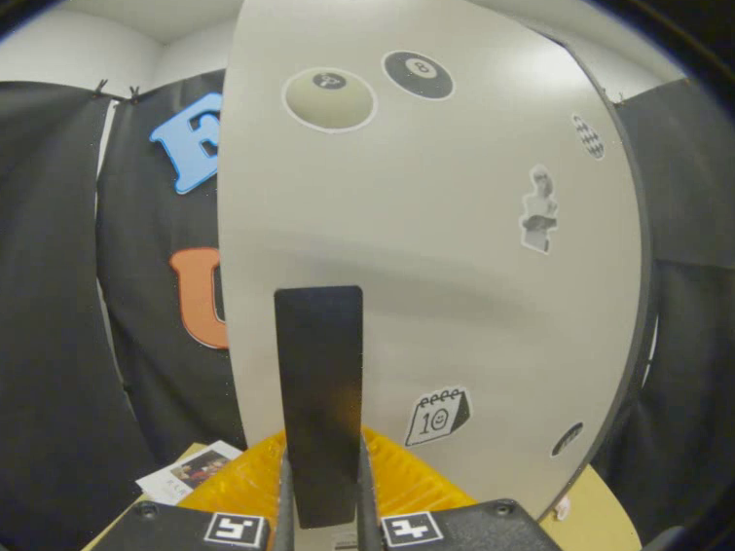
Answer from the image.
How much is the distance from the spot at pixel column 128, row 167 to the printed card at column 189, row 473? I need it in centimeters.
101.0 centimeters
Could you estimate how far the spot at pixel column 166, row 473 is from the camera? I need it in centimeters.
42.3 centimeters
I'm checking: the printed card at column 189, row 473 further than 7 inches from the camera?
Yes
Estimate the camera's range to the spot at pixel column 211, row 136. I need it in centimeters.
76.9 centimeters
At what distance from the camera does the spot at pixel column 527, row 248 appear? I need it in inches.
7.8 inches
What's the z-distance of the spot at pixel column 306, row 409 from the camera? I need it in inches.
4.4 inches
